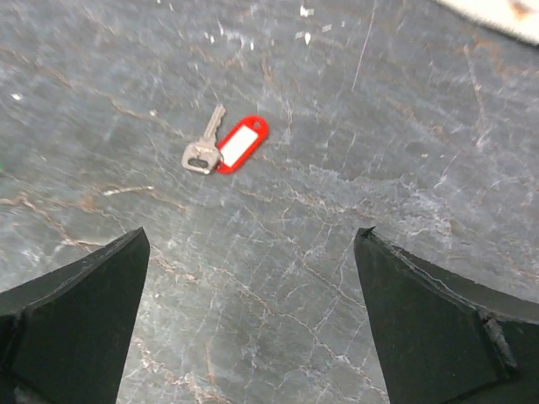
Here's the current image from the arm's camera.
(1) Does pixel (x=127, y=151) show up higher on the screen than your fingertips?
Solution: Yep.
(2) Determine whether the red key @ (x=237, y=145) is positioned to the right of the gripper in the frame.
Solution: nope
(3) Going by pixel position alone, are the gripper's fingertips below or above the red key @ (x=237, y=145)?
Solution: In the image, the gripper's fingertips are below the red key @ (x=237, y=145).
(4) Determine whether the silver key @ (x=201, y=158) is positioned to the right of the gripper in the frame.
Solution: nope
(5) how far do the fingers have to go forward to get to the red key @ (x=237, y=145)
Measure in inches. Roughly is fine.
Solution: About 4 in.
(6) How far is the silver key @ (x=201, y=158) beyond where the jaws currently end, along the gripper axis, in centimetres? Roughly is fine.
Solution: Around 10 cm forward.
